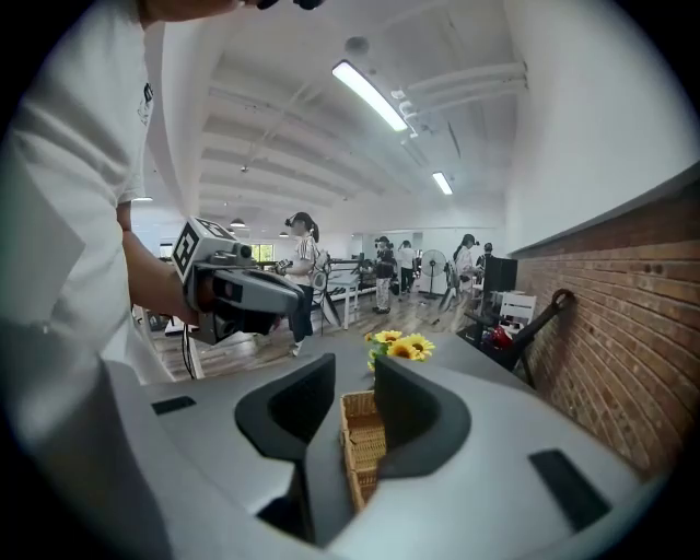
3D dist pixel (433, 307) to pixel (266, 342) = 360 cm.
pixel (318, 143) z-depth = 299 cm.
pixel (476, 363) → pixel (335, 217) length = 565 cm.
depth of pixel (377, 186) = 511 cm.
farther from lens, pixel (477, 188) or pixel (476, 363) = Pixel (477, 188).
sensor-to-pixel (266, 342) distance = 202 cm.
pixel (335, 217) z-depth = 551 cm.
